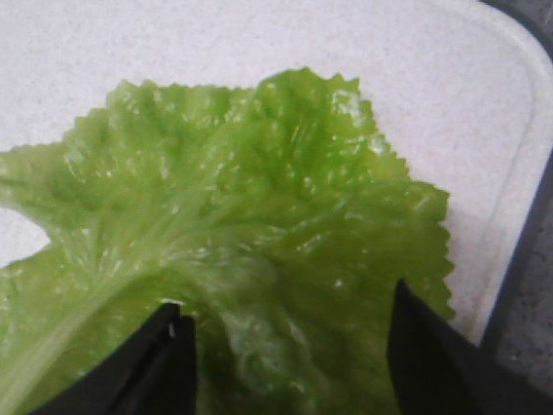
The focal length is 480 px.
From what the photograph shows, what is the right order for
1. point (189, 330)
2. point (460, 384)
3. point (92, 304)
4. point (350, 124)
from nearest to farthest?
point (460, 384), point (189, 330), point (92, 304), point (350, 124)

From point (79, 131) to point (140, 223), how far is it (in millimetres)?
43

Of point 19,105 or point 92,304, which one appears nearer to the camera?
point 92,304

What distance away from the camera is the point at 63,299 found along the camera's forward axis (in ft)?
0.40

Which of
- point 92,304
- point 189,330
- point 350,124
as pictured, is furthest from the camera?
point 350,124

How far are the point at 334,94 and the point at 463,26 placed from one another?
0.212 ft

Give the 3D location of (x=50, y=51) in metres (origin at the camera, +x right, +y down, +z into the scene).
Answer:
(-0.077, -0.053, 0.165)

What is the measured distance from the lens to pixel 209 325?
9.9 cm

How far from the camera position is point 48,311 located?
0.400 ft

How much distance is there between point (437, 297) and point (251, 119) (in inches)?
2.90

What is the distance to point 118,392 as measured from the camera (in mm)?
71

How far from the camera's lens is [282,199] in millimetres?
136

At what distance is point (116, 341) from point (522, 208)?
130 mm

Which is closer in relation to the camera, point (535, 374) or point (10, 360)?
point (10, 360)

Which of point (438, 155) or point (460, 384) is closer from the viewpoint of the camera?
point (460, 384)

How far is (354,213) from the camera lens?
0.13m

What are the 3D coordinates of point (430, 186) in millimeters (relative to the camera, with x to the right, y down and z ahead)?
(44, -6, 137)

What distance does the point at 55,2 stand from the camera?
171 mm

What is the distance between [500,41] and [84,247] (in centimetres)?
15.8

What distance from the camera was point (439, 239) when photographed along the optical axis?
0.436 feet

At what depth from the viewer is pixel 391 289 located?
12.7 centimetres

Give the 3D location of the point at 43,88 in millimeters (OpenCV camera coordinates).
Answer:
(-77, -40, 161)

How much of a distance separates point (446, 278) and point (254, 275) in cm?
6.7
